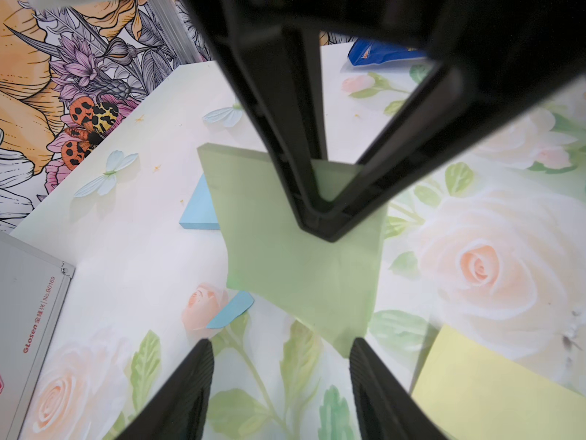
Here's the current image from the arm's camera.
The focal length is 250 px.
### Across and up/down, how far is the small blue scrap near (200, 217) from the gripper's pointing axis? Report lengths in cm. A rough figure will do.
10 cm to the left and 4 cm down

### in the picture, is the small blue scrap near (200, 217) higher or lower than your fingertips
Higher

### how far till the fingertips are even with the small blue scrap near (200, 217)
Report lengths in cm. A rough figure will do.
19 cm

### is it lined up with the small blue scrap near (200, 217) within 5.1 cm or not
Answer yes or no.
No

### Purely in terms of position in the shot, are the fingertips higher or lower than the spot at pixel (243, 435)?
Higher

